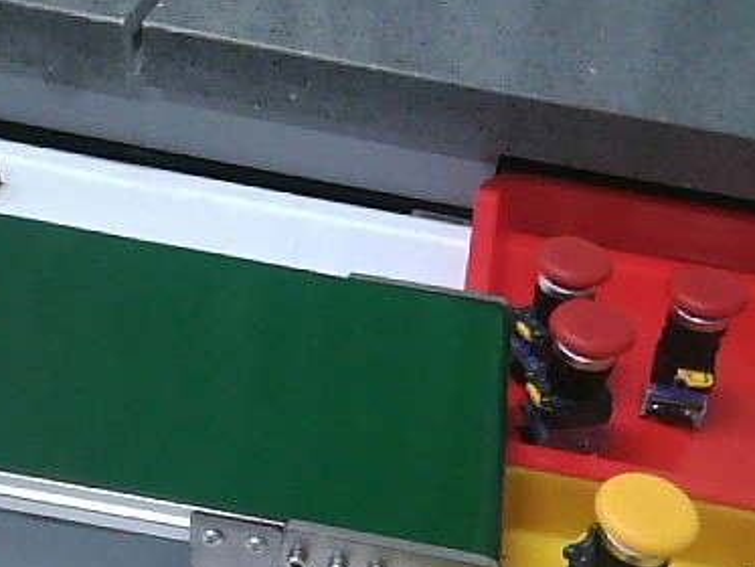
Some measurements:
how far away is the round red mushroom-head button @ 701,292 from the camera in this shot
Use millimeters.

468 mm

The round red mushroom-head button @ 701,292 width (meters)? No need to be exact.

0.04 m

